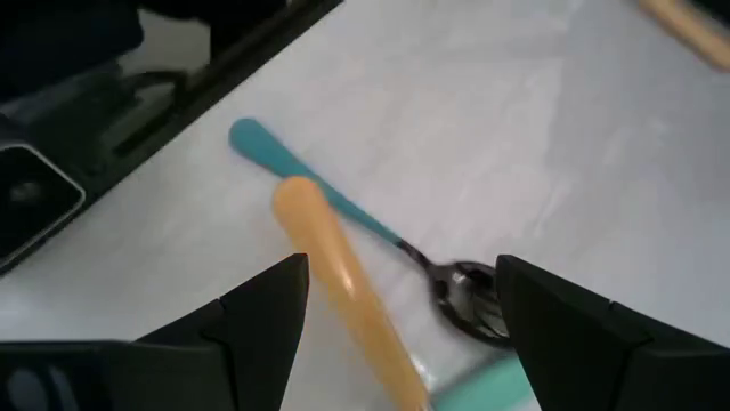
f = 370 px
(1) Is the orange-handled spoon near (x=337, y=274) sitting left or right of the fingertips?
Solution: Left for the orange-handled spoon near (x=337, y=274).
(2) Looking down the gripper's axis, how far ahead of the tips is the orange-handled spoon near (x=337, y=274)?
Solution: Roughly 31 millimetres ahead of the tips.
